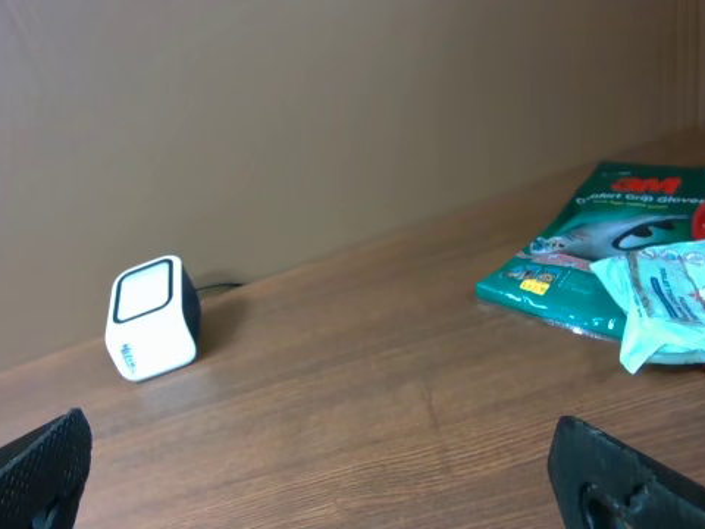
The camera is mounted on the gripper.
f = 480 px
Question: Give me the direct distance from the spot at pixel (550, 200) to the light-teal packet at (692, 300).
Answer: 27.0 centimeters.

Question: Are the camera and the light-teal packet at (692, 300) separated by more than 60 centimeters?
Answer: No.

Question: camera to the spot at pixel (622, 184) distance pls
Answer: 52.1 centimeters.

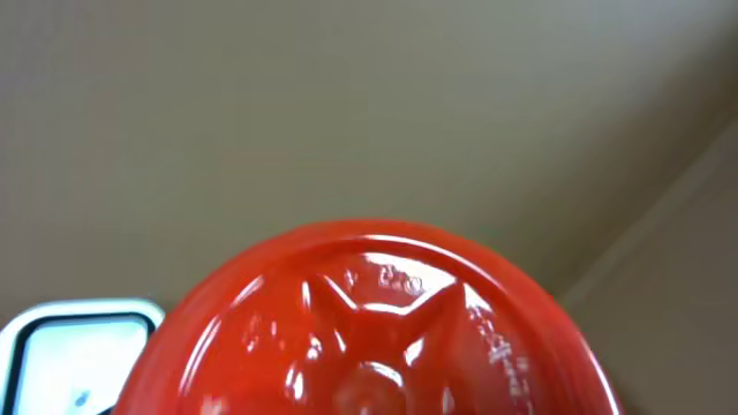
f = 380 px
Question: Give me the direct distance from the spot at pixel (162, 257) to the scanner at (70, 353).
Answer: 9.6 centimeters.

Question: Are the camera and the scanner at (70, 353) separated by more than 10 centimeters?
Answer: Yes.

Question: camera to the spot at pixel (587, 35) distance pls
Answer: 34.3 centimeters.

